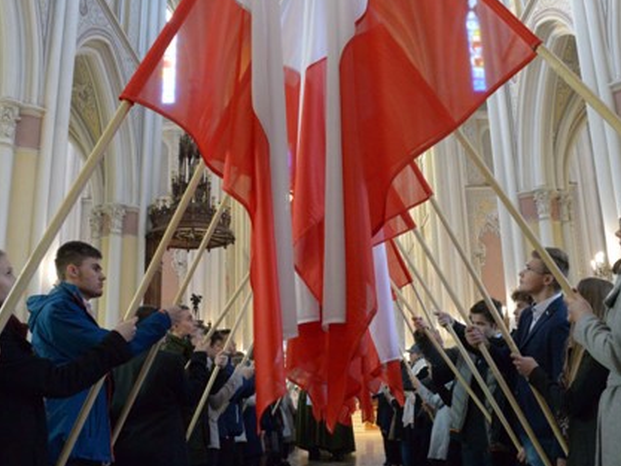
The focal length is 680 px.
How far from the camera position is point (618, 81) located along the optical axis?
7.94m

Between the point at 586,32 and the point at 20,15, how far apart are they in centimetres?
700

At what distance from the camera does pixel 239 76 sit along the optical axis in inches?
114

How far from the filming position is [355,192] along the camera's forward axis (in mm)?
2771

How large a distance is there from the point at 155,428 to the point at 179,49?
1625mm

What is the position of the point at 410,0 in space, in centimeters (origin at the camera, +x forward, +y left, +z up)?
(294, -43, 101)

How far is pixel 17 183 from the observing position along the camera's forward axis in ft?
26.3

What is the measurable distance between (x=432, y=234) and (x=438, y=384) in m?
15.1

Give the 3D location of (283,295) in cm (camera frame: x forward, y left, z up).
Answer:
(262, 10, -24)

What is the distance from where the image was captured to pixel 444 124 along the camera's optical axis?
8.95 feet

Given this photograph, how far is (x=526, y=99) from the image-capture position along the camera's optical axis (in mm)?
11826

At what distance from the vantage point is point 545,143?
11.7m

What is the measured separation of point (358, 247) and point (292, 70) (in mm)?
1690

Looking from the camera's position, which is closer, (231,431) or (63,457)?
(63,457)

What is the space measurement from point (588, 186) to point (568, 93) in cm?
620

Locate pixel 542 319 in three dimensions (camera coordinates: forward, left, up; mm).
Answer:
(2956, -1000, -372)

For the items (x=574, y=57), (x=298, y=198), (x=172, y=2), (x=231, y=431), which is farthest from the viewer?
(x=172, y=2)

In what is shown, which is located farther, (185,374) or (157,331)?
(185,374)

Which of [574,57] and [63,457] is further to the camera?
[574,57]

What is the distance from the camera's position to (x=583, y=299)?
89.7 inches

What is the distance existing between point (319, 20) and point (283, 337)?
1.98 m

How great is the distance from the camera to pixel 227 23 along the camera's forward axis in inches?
114

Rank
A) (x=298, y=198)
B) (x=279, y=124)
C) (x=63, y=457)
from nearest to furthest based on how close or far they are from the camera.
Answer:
1. (x=63, y=457)
2. (x=279, y=124)
3. (x=298, y=198)
